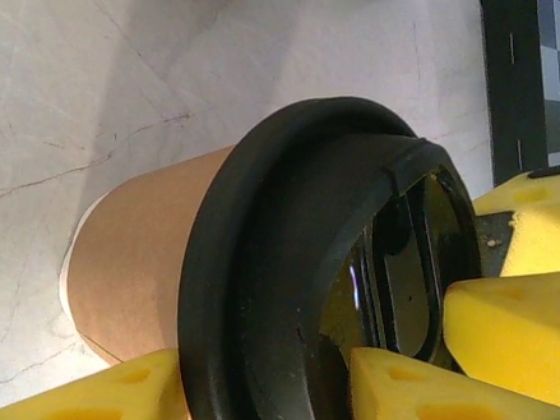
depth of the surface at (361, 257) ... 10.5 centimetres.
greater camera distance (the surface at (419, 249), the surface at (314, 254)) ... The surface at (419, 249).
the surface at (361, 257) / the surface at (380, 63) distance ... 20.6 centimetres.
the surface at (380, 63) camera range ... 28.4 centimetres.
depth of the surface at (408, 218) ... 11.3 centimetres.
the surface at (385, 156) camera range ... 9.4 centimetres.
distance between the surface at (385, 156) and the surface at (314, 254) ... 2.5 centimetres.
